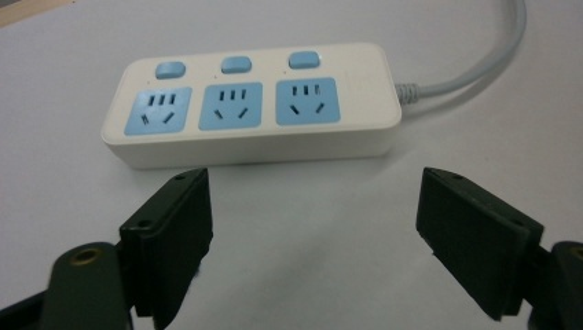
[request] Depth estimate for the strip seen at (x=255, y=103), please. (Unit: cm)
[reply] approx. 16.8 cm
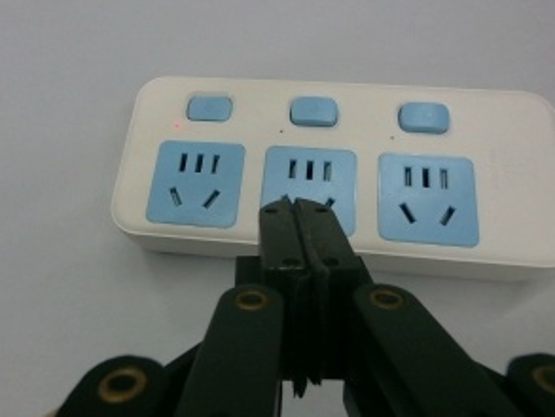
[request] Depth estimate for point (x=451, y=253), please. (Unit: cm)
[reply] approx. 14.2 cm
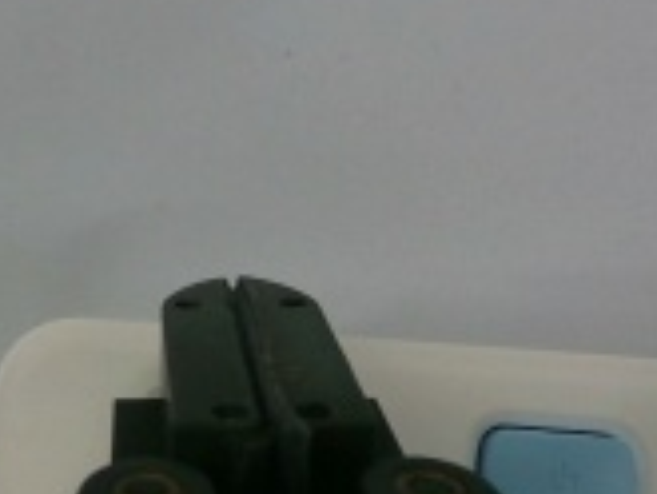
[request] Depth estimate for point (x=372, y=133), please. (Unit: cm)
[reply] approx. 15.4 cm
